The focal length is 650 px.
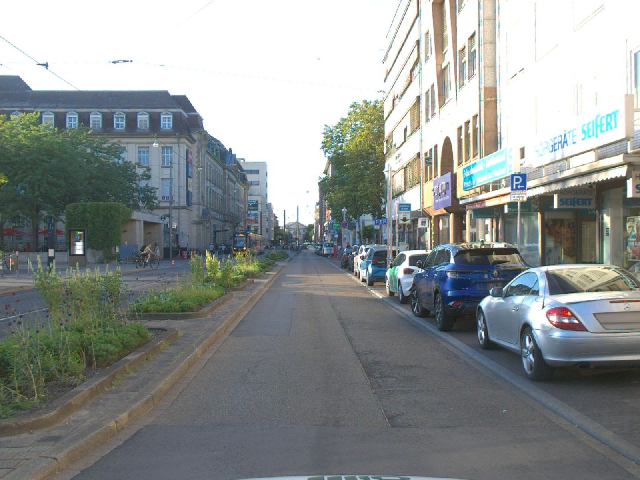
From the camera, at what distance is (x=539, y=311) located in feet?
24.6

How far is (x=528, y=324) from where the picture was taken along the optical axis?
26.6ft

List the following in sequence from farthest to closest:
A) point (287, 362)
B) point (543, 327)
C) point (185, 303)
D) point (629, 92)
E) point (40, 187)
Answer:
point (40, 187), point (629, 92), point (185, 303), point (287, 362), point (543, 327)

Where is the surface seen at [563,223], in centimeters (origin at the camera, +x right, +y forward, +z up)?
(788, 2088, 50)

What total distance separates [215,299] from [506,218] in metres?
13.0

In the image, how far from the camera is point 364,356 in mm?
9526

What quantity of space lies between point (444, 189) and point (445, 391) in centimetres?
2419

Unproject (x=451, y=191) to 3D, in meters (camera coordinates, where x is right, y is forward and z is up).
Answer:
(6.17, 30.11, 2.18)

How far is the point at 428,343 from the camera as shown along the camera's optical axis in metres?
11.0

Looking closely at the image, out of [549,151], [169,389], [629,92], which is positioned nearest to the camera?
[169,389]

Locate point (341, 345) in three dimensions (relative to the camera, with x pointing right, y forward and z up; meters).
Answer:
(0.35, 10.70, -1.66)

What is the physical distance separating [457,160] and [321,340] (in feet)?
66.9

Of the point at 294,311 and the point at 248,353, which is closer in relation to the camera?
the point at 248,353

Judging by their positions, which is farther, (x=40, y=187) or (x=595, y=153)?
(x=40, y=187)

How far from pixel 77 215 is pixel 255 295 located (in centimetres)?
4040

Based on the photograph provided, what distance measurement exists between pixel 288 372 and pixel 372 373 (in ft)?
3.54

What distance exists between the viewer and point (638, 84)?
15.3 metres

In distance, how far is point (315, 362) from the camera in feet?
29.7

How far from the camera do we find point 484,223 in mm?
27305

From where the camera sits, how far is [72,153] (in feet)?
195

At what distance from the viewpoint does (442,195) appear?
31.8m

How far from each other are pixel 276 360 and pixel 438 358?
7.78 ft

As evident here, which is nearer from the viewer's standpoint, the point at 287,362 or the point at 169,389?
the point at 169,389
